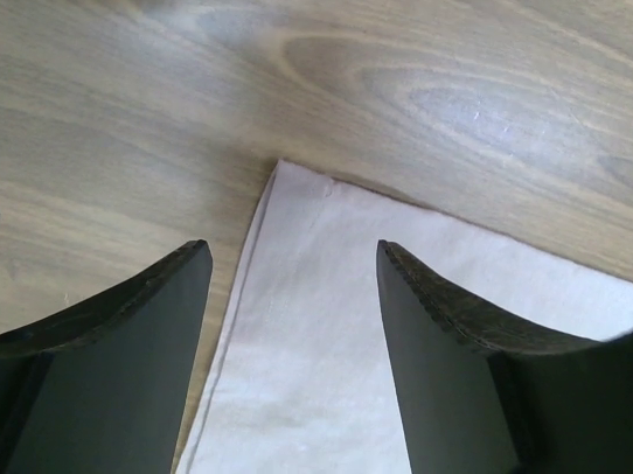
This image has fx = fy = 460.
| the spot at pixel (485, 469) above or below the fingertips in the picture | below |
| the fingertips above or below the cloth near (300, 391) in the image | above |
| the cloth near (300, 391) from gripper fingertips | 4.5 in |
